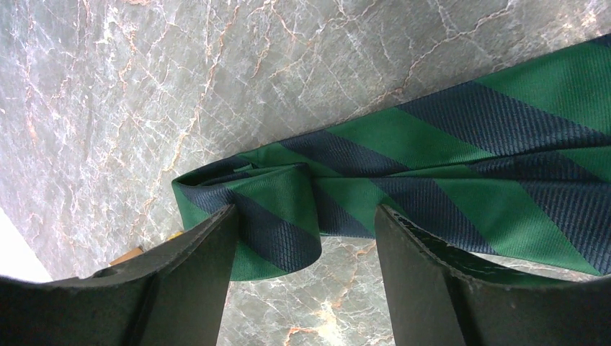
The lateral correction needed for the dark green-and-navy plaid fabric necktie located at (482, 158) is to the right.
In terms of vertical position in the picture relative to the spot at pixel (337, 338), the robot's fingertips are further up.
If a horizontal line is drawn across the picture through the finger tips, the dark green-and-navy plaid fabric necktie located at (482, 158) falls above it.
